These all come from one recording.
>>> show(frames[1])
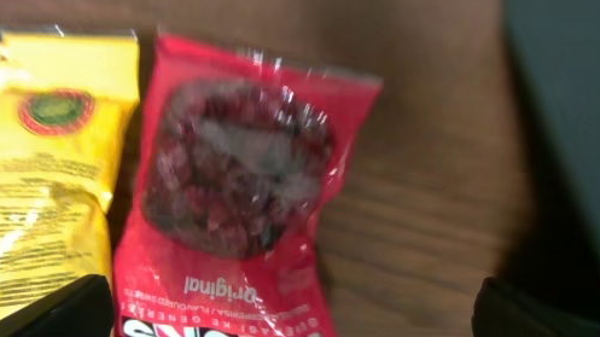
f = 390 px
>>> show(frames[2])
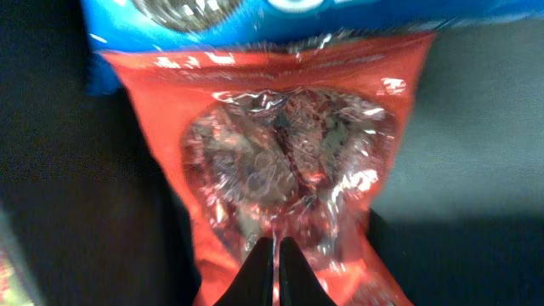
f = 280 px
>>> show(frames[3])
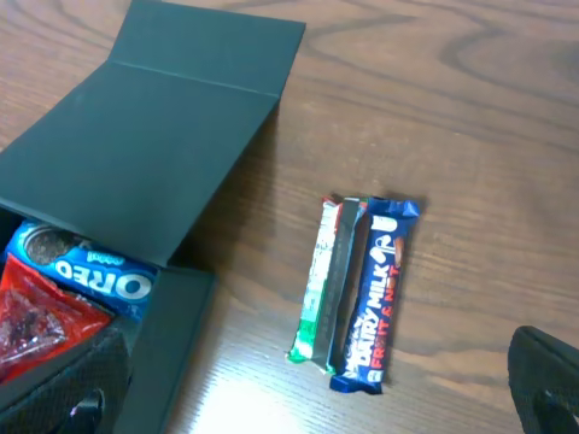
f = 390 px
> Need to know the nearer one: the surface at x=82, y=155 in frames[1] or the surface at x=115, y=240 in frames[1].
the surface at x=82, y=155 in frames[1]
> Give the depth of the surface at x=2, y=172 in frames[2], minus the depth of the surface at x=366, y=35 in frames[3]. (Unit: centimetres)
-28.1 cm
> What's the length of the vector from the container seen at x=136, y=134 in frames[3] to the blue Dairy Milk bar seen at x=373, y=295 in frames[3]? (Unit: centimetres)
approximately 24.0 cm
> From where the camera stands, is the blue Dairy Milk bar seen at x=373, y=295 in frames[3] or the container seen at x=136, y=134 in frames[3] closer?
the blue Dairy Milk bar
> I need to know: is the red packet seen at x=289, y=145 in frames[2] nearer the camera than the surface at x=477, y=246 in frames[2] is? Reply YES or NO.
YES
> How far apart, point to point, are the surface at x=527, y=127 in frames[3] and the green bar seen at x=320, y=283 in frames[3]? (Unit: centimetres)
approximately 20.4 cm
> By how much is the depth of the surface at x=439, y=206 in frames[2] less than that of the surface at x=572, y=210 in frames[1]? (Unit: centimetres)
10.1 cm
